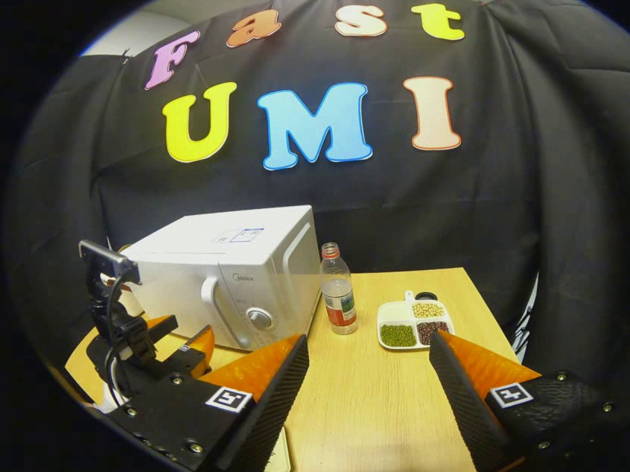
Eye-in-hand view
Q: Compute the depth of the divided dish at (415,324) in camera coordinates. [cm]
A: 43.0 cm from the camera.
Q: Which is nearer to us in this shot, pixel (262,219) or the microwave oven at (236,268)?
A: It's the microwave oven at (236,268).
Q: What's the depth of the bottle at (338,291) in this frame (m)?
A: Maybe 0.424 m.
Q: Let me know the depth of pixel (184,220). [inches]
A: It's roughly 24.3 in from the lens.
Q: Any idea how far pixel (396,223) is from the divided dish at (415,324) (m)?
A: About 0.397 m, straight-line.
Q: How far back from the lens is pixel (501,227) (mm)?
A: About 636 mm from the camera.
